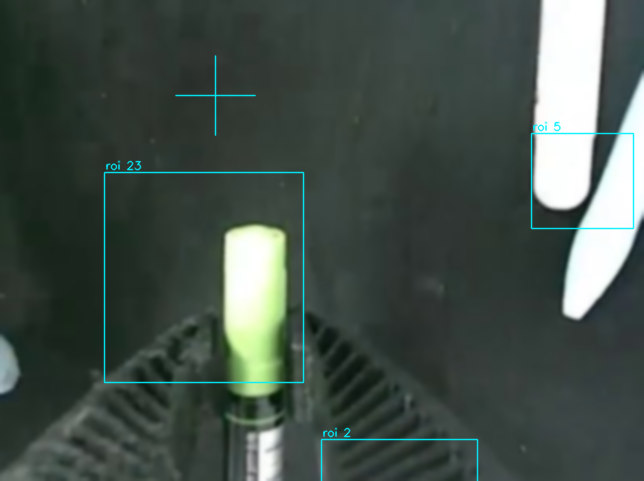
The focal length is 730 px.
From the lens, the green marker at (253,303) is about 12.7 centimeters away.
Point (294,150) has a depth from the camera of 16.1 centimeters.
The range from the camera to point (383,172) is 16.1 centimeters.
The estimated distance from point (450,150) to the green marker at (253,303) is 6.0 centimeters.
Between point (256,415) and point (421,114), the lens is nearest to point (256,415).
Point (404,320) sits 16.3 centimeters from the camera.
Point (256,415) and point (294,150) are 6.0 centimeters apart.
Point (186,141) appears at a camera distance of 16.2 centimeters.
